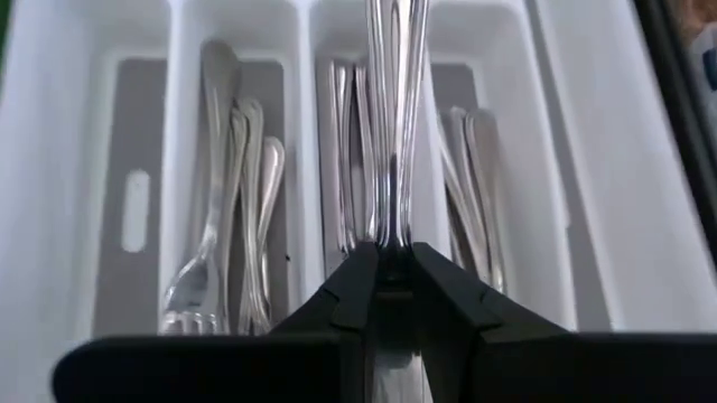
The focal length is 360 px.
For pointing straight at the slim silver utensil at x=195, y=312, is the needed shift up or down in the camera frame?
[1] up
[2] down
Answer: [2] down
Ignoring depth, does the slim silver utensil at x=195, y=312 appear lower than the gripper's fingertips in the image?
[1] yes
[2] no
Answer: [1] yes
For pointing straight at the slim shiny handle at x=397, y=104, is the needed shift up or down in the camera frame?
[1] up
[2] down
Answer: [1] up
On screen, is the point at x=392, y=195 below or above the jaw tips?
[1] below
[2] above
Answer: [2] above
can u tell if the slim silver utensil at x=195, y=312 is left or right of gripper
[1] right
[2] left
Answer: [2] left
